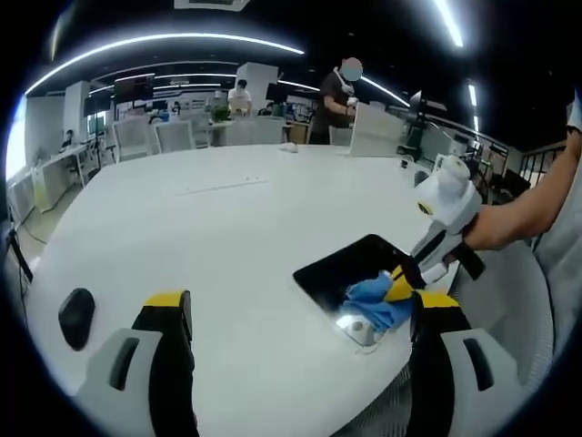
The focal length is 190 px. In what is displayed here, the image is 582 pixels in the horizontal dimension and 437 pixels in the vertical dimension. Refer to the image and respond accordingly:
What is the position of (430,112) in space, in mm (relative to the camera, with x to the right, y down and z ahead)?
(3579, -2840, 3743)

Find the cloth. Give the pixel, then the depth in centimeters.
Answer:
(371,299), 23.6 centimeters

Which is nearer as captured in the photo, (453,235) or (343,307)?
(453,235)

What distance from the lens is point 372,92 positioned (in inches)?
160.35

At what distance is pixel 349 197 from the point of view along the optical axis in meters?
0.664

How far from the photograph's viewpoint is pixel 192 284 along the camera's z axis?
0.255 metres

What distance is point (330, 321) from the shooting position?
0.237m

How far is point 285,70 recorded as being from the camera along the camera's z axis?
3786mm

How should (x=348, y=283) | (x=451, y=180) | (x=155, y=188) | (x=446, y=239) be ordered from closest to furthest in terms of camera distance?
1. (x=451, y=180)
2. (x=446, y=239)
3. (x=348, y=283)
4. (x=155, y=188)

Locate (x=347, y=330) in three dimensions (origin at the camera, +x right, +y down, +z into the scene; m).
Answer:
(0.066, 0.154, 0.223)

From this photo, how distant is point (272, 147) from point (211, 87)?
427.3cm

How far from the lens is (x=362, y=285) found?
24.7cm

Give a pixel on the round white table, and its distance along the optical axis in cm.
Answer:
(227, 228), 40.0 cm

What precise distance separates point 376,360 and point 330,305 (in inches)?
4.26

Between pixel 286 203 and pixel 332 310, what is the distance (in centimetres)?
35.1

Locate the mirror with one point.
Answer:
(339, 267)

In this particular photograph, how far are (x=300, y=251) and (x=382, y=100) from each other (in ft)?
18.142

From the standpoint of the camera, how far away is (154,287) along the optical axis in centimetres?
22.9

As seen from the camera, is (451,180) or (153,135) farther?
(153,135)

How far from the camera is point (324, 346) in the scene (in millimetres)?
203

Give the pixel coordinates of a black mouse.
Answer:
(76, 315)
